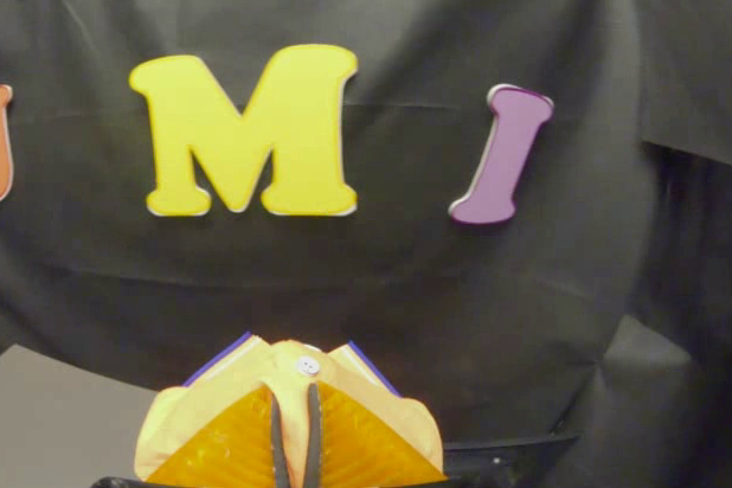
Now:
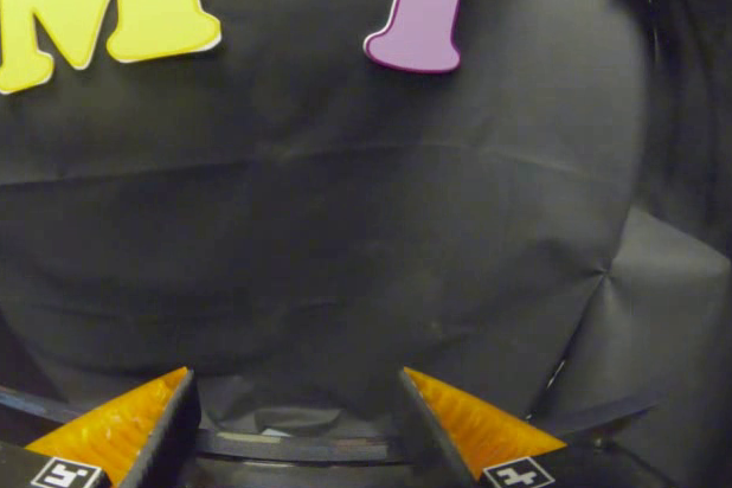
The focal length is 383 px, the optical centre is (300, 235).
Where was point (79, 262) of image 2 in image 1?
[198, 342]
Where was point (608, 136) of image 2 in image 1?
[611, 270]
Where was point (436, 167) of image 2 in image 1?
[486, 289]
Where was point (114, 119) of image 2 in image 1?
[254, 247]
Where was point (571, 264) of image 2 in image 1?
[573, 357]
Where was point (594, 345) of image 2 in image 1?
[584, 410]
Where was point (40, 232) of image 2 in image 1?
[165, 318]
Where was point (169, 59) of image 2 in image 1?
[312, 216]
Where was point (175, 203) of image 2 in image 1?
[294, 309]
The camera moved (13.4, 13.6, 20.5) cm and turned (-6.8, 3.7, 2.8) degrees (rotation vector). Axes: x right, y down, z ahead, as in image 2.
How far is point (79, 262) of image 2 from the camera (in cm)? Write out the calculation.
Same point in image 1: (198, 342)
Lens distortion: too large to triangulate
Estimated depth ≈ 61.8 cm
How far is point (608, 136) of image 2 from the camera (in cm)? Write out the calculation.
Same point in image 1: (611, 270)
Lens distortion: too large to triangulate
Estimated depth ≈ 37.4 cm
